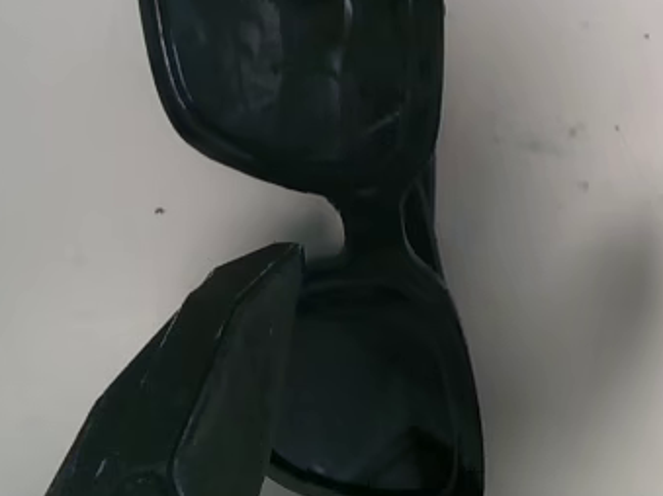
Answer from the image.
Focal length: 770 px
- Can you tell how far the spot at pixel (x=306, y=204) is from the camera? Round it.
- Approximately 6 inches.
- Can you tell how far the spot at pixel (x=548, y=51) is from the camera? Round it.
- Approximately 6 inches.
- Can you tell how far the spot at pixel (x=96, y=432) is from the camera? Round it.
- Approximately 3 inches.
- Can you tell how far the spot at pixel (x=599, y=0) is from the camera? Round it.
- Approximately 6 inches.
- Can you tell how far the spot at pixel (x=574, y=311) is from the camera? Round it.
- Approximately 7 inches.
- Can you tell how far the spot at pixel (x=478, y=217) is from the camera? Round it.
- Approximately 6 inches.
